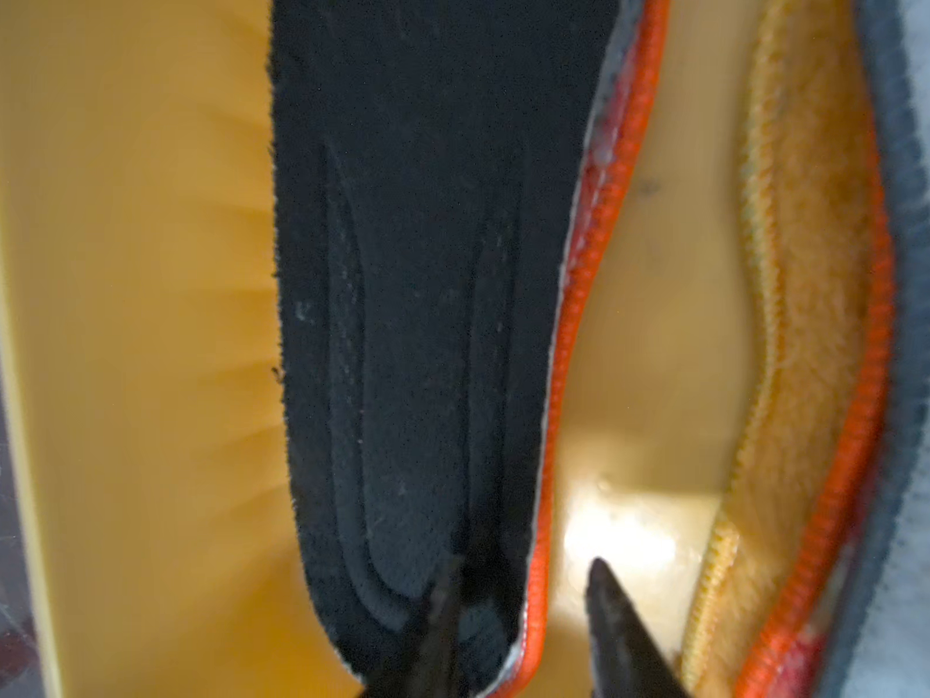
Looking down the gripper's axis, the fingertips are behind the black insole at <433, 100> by 3 centimeters.
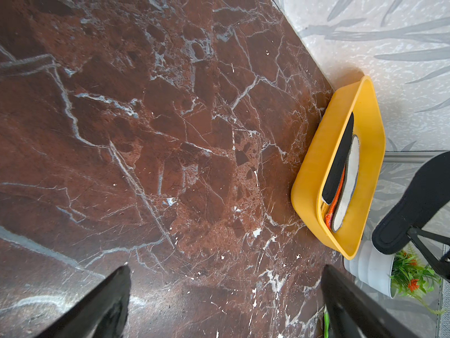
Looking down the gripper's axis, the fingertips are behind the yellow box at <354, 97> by 34 centimeters.
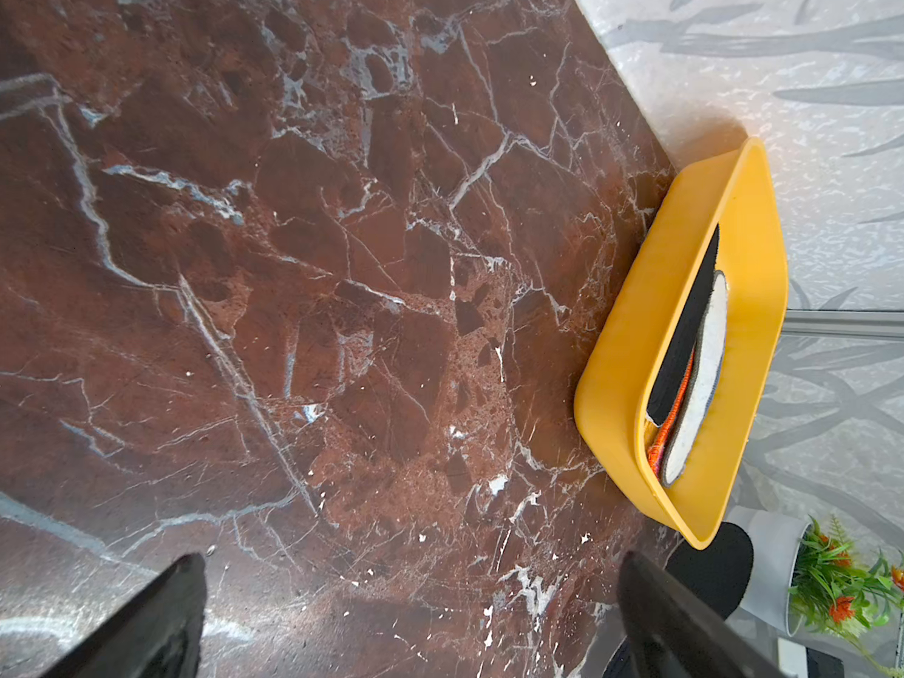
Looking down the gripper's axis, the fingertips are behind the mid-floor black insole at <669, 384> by 28 centimeters.
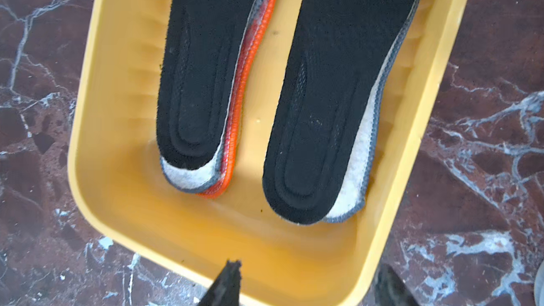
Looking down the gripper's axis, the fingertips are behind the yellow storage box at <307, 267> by 9 centimeters.
